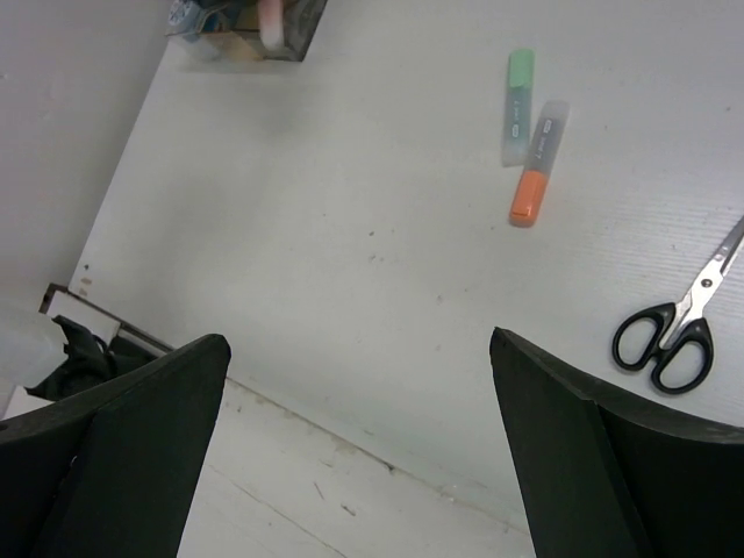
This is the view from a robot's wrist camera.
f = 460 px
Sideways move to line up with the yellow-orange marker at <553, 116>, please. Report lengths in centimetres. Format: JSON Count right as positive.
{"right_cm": 17.3}
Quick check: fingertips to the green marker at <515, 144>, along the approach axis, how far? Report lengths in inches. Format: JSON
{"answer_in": 11.6}
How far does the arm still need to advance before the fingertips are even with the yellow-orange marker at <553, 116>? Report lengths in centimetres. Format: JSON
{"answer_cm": 30.7}
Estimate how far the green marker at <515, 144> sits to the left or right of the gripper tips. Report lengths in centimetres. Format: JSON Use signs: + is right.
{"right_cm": 14.0}
